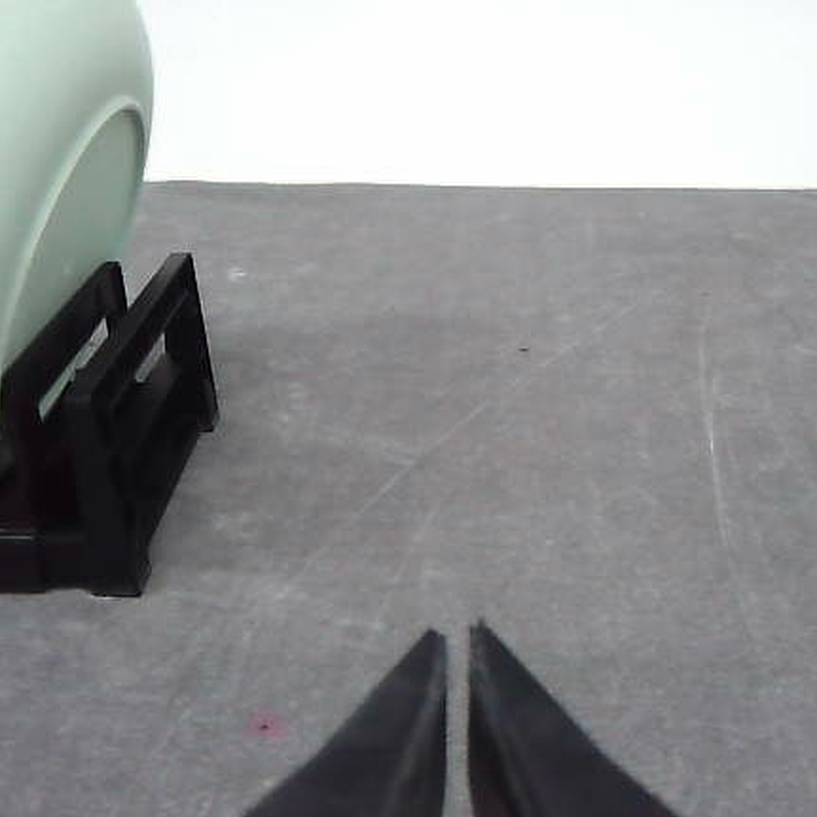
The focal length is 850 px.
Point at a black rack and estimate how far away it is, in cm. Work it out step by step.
Pixel: (67, 520)
Endpoints: (0, 410), (149, 569)
Size in pixels = sqrt((149 - 0)^2 + (569 - 410)^2) = 218 px
Real size ≈ 7.4 cm
Distance = focal length * real size / size in pixels = 850 * 7.4 / 218 = 28.9 cm
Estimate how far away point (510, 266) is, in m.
0.55
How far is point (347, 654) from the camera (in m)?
0.27
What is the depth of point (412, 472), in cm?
35.6
